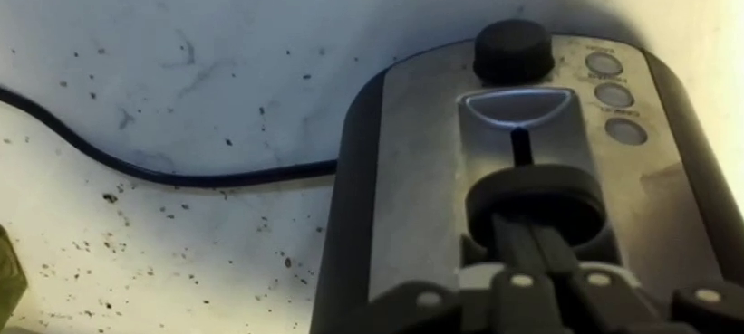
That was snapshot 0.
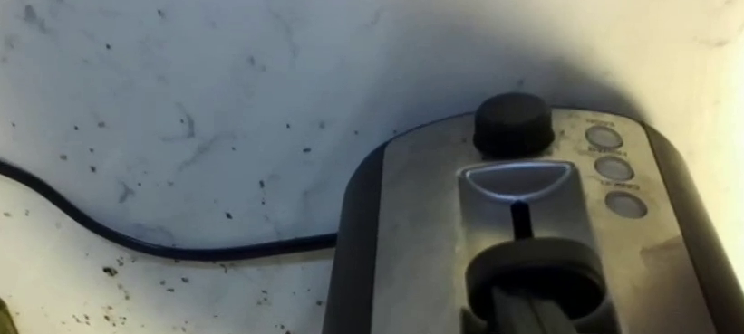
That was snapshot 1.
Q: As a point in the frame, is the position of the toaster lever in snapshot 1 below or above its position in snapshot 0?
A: below
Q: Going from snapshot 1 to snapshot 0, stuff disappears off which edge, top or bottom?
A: top
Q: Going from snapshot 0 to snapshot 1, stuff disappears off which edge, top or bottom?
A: bottom
